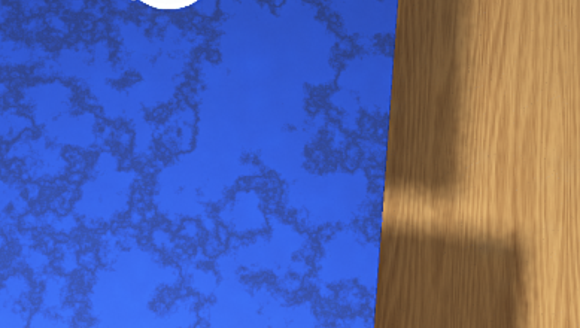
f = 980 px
What is the depth value of the spot at pixel (67, 258)?
a. 134 cm b. 248 cm
a.
dist the spot at pixel (279, 269) to the spot at pixel (406, 225)?
a. 169 cm b. 79 cm c. 359 cm
b.
The spot at pixel (279, 269): more than 80 cm from the lens or not?
a. No b. Yes
b.
what is distance of the spot at pixel (407, 14) to the camera
a. 487 cm b. 2323 cm c. 223 cm d. 1064 cm
c.
I want the depth gap: how far behind the spot at pixel (206, 146) is the spot at pixel (406, 225)?
a. 72 cm b. 39 cm
a.
Work out how far the spot at pixel (465, 2) is from the camera's viewpoint.
a. 225 cm b. 495 cm c. 47 cm d. 103 cm
a.
What's the distance between the spot at pixel (206, 146) and the spot at pixel (407, 14)?
a. 173 cm b. 98 cm
b.
